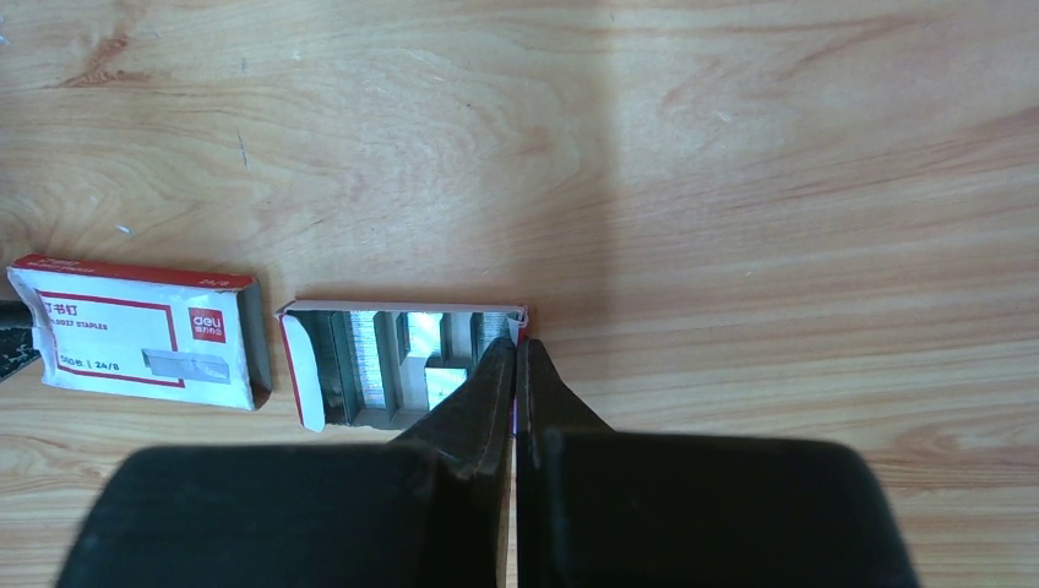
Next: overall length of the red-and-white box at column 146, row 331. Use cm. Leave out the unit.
6.6
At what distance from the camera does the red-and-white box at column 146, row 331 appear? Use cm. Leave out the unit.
14.9
